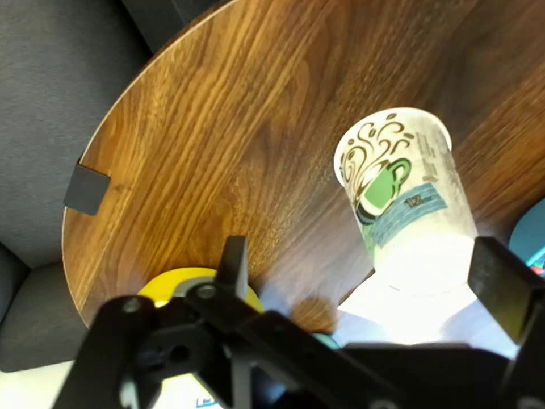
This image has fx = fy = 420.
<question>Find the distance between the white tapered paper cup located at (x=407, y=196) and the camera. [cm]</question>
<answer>Approx. 24.7 centimetres</answer>
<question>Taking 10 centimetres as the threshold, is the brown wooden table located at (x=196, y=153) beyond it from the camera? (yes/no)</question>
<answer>Yes</answer>
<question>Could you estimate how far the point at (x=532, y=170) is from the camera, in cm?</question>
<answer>Approx. 33.1 centimetres</answer>
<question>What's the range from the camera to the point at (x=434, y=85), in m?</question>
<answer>Approx. 0.285 metres</answer>
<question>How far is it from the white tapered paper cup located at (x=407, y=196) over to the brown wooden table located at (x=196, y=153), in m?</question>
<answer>Approx. 0.165 metres</answer>
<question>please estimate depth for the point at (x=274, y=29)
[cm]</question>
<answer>Approx. 26.2 centimetres</answer>
